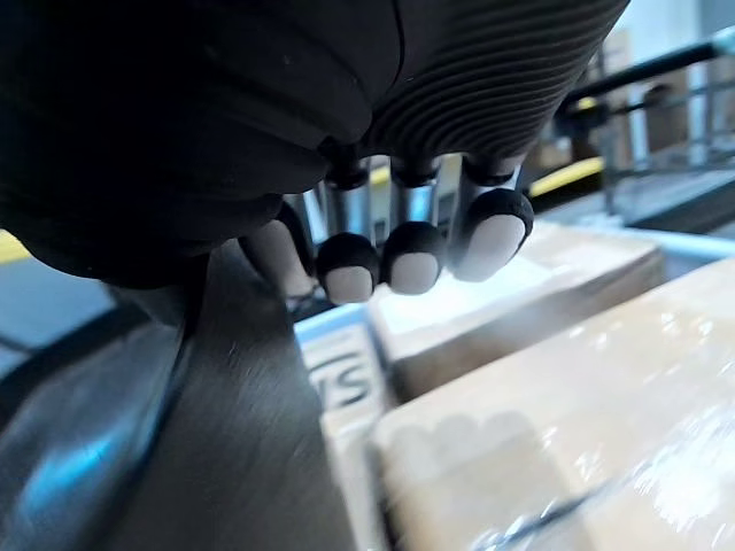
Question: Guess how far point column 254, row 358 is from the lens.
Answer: roughly 0.092m

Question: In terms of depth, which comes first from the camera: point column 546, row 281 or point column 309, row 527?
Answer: point column 309, row 527

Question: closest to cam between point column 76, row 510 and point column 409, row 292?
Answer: point column 76, row 510

